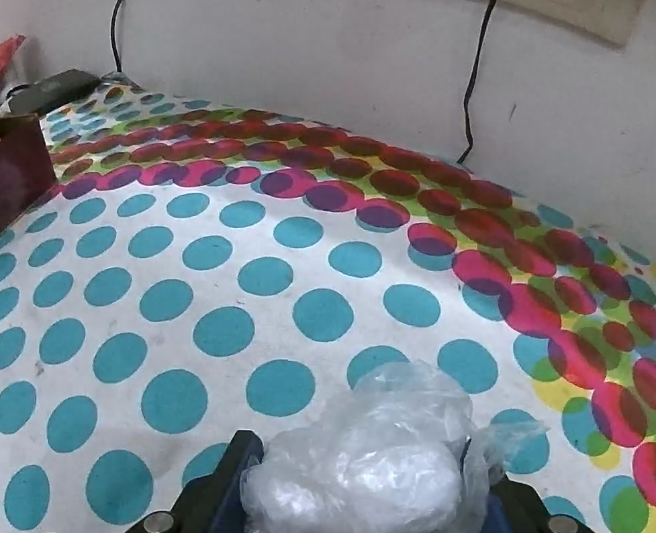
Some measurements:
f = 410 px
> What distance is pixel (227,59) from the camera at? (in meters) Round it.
0.32 meters
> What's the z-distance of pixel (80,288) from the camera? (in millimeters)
174 millimeters
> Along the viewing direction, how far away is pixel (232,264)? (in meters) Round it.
0.19 meters
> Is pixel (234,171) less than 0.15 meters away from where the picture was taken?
no
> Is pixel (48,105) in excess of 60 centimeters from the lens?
no
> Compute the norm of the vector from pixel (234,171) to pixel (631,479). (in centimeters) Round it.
26 centimeters
